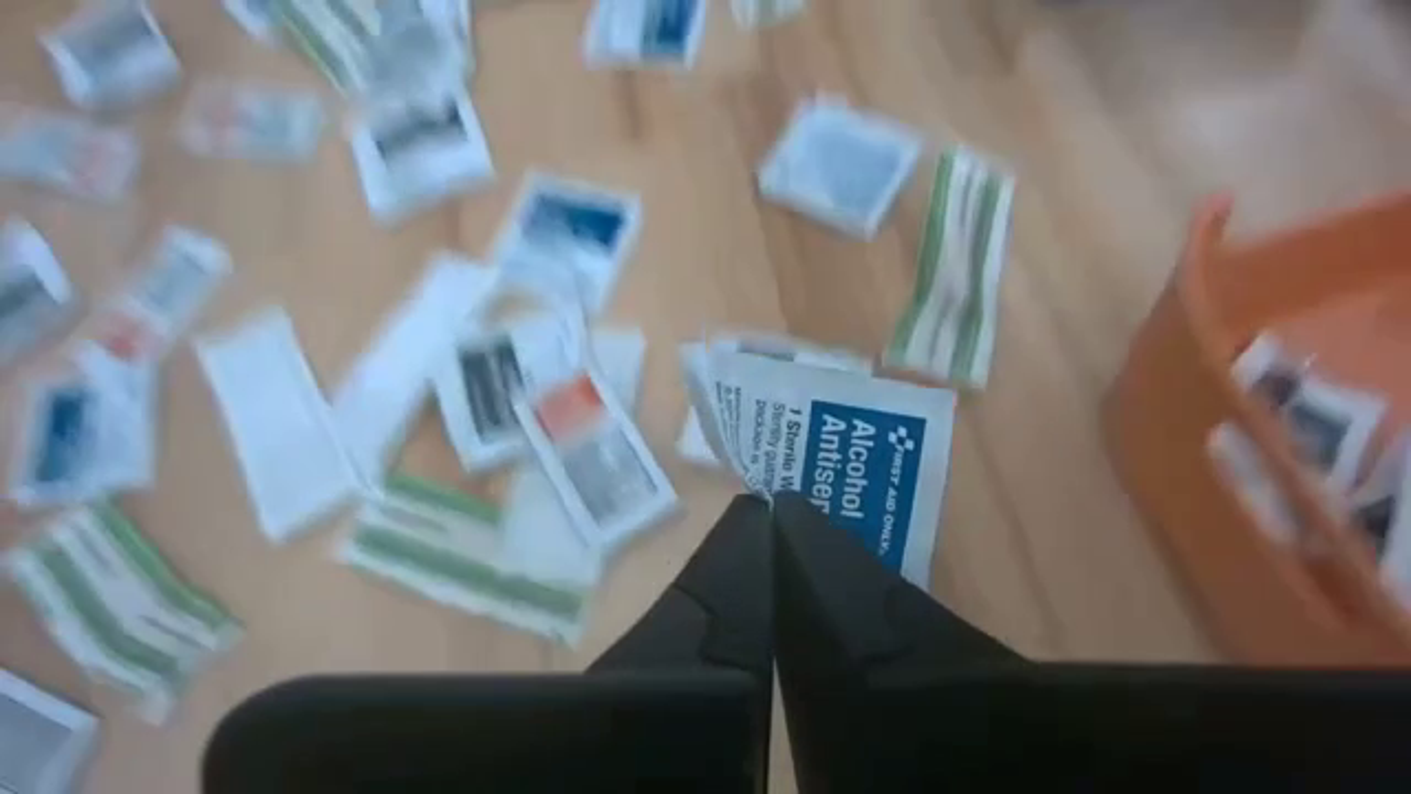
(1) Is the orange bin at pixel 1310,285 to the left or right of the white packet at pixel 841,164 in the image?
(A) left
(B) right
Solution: B
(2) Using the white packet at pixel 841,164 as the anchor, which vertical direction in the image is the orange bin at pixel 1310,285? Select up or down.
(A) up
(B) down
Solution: B
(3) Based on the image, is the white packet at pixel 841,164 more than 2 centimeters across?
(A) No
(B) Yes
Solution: B
